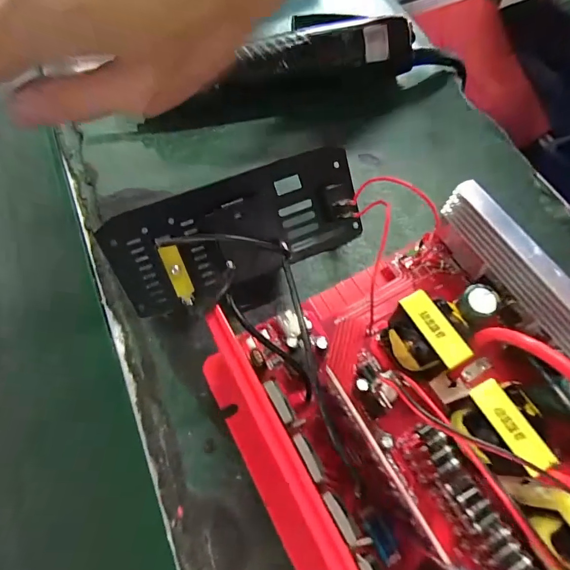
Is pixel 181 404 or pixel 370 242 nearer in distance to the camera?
pixel 181 404

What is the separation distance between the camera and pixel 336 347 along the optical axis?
0.188m

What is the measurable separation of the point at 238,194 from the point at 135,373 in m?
0.110

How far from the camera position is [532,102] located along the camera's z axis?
1.007 meters

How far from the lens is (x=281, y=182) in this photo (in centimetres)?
21.4

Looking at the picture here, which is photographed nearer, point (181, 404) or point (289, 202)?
point (181, 404)

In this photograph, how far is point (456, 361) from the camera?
15.3 centimetres

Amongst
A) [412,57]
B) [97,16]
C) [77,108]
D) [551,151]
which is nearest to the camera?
[97,16]

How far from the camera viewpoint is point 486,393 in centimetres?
14.8

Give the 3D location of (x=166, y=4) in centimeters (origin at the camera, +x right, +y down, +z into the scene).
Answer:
(-4.5, -10.6, 14.4)

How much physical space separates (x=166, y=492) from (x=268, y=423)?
0.078 m

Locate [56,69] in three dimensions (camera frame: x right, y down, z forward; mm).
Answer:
(-90, -85, 151)

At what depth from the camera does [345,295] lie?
7.93 inches

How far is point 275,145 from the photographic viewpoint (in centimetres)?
28.6

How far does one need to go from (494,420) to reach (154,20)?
0.199 meters

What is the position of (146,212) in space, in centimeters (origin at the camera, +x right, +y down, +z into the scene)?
(-7.2, -3.7, 19.8)

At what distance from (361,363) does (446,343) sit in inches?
1.68

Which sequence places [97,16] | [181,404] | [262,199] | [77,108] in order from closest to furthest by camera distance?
[97,16], [77,108], [181,404], [262,199]

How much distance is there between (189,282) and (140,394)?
0.062m

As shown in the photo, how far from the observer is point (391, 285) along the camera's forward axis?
20.0cm

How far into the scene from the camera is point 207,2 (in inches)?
5.80

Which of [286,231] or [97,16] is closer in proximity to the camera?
[97,16]

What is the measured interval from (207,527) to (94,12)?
0.688 ft
